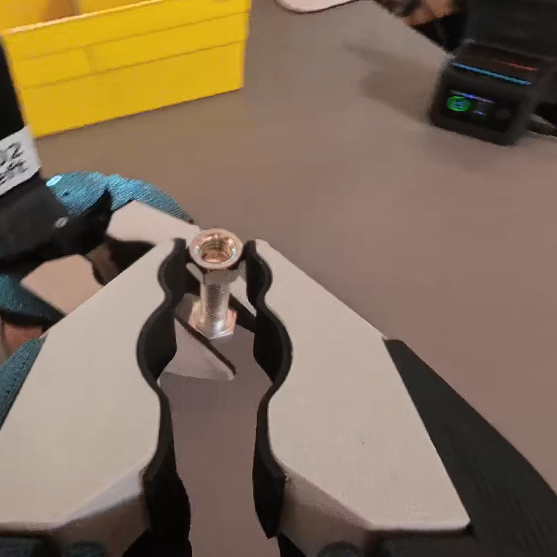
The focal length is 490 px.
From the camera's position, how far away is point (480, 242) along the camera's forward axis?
369 mm

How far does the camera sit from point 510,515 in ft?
0.224

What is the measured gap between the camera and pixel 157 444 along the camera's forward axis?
0.237 ft

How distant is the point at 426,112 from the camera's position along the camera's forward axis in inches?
18.20

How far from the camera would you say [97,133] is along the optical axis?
44.5cm

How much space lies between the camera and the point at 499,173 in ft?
1.356

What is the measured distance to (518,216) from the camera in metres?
0.384
